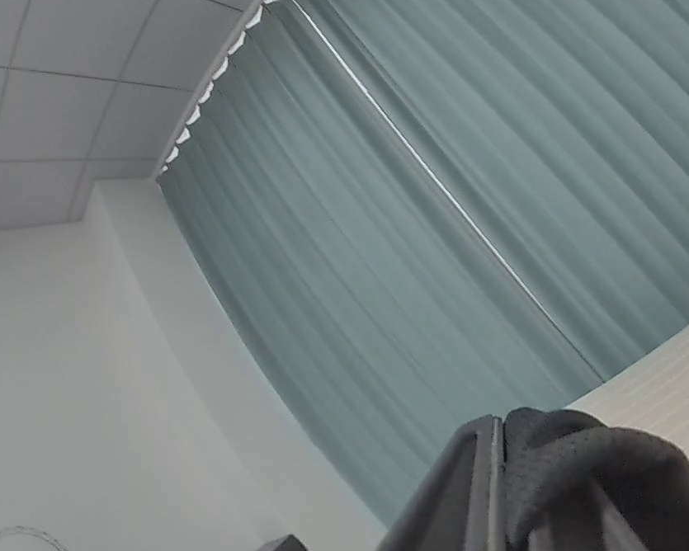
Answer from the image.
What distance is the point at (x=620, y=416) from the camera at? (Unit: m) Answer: 0.95 m.
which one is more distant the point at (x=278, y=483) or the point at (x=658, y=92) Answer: The point at (x=278, y=483).
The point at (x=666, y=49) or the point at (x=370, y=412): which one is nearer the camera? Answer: The point at (x=666, y=49).
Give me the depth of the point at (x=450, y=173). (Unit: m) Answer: 1.72 m.
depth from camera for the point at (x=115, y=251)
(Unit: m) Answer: 2.66 m.
